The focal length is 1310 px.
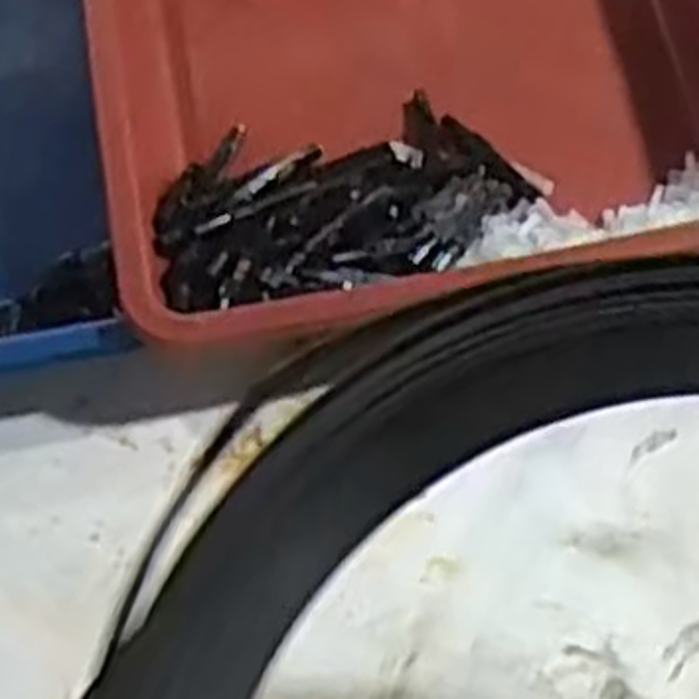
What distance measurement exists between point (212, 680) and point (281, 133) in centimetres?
31.3

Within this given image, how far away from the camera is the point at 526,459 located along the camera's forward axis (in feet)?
1.508

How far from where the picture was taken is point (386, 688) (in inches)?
15.86

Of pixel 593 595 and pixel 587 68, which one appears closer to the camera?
pixel 593 595

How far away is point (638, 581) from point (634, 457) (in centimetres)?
5.3

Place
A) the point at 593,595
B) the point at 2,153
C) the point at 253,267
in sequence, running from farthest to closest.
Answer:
the point at 2,153
the point at 253,267
the point at 593,595

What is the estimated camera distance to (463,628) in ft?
1.358

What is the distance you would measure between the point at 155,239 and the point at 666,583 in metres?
0.228

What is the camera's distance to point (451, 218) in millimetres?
526

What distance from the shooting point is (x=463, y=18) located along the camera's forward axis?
0.579 m

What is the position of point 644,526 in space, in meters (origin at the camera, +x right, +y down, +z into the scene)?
(0.099, 0.059, 0.431)

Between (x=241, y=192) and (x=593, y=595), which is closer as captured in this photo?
(x=593, y=595)

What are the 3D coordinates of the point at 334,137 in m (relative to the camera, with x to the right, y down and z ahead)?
(-0.006, -0.089, 0.556)

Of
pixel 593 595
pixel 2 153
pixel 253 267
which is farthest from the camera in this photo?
pixel 2 153

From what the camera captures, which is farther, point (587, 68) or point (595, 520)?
point (587, 68)

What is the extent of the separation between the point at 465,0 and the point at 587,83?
72 millimetres

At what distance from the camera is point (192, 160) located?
1.826 feet

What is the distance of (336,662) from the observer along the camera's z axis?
0.412 meters

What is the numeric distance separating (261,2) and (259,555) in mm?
358

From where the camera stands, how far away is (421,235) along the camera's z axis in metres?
0.519

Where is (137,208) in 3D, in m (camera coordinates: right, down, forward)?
(-0.078, -0.053, 0.502)

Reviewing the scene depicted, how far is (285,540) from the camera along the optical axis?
0.294 meters

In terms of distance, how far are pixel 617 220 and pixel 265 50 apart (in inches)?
6.70
